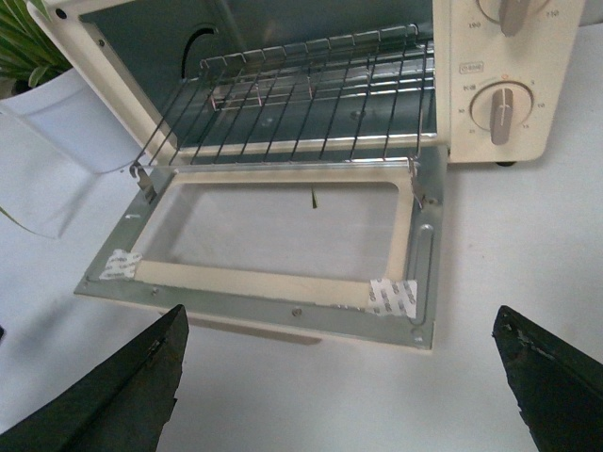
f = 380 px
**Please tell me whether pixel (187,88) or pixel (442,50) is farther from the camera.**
Pixel (187,88)

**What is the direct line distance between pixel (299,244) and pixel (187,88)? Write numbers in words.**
Twenty-one centimetres

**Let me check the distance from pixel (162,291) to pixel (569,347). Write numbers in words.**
Twenty-six centimetres

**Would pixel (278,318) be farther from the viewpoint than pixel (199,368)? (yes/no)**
No

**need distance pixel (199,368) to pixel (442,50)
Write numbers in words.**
Twenty-seven centimetres

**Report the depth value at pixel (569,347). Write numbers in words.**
Eight centimetres

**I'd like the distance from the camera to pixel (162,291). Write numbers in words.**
Twenty-eight centimetres

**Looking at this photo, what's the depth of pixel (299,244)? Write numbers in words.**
Thirty-two centimetres

